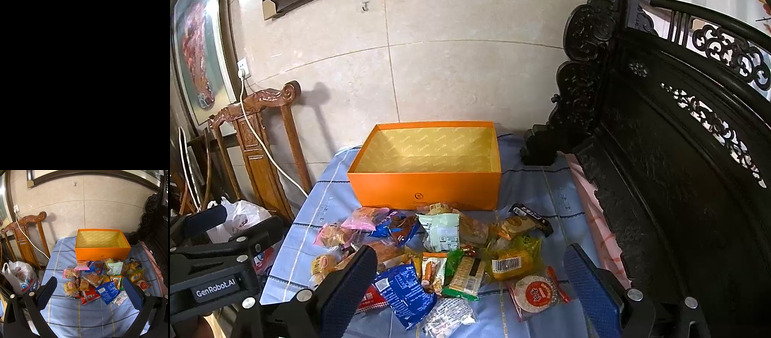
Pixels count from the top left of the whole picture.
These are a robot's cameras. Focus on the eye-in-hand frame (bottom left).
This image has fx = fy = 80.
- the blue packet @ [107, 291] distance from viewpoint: 0.299 meters.
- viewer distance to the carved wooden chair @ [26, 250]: 0.615 meters.
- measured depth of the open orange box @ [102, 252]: 0.442 meters.
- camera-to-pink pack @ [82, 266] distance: 0.415 meters.
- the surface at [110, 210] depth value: 0.499 meters.
